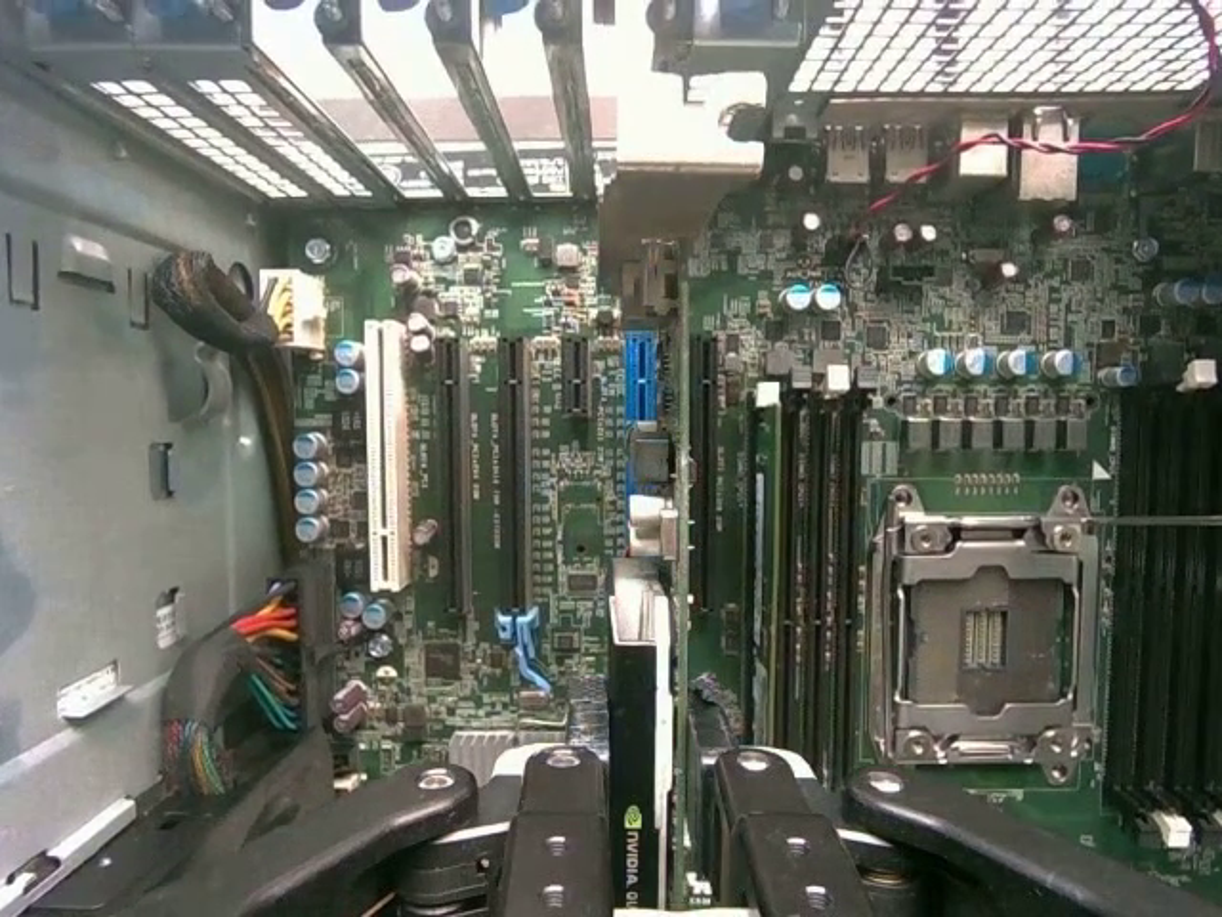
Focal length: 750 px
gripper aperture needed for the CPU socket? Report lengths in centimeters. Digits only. 7.6
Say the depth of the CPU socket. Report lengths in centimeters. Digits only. 24.9
